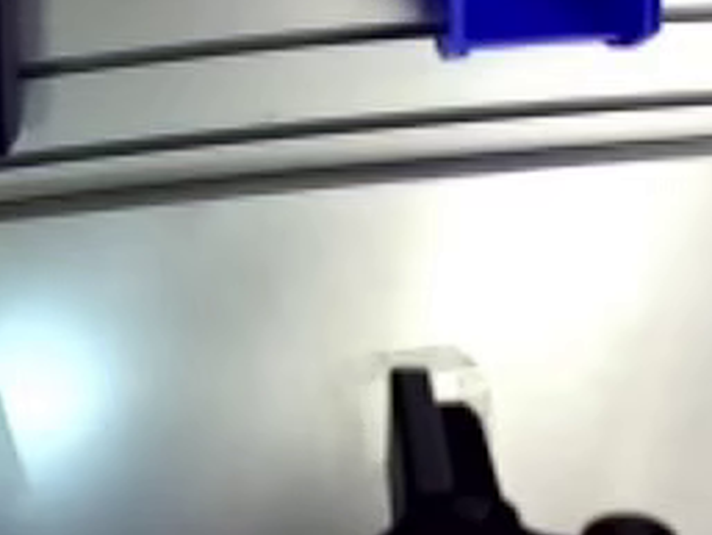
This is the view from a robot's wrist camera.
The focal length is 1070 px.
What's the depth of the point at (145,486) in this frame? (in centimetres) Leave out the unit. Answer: 65.7
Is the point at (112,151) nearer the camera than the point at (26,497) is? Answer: yes
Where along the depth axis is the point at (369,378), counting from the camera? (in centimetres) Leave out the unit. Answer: 62.8
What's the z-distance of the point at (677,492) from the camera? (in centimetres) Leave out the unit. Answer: 69.3
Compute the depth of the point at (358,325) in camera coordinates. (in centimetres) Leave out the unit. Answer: 61.1
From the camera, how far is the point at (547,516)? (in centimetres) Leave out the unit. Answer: 68.9
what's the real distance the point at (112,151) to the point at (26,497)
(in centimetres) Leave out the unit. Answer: 24.4
